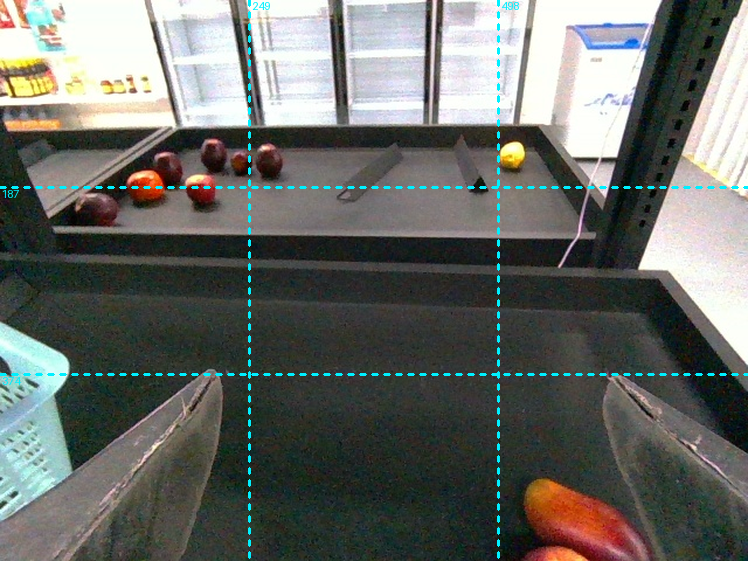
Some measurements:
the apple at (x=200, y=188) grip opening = 73 millimeters
